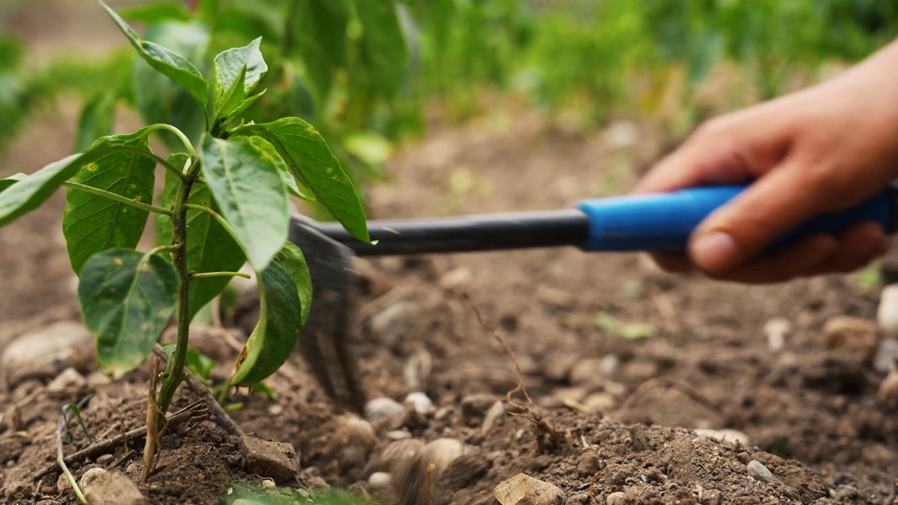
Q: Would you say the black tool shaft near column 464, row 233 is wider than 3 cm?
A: no
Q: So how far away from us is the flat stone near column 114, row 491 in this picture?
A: 36.7 cm.
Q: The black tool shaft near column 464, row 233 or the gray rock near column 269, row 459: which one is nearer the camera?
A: The gray rock.
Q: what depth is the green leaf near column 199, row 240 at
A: 42.5 cm from the camera.
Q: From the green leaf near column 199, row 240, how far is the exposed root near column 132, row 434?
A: 8.2 cm
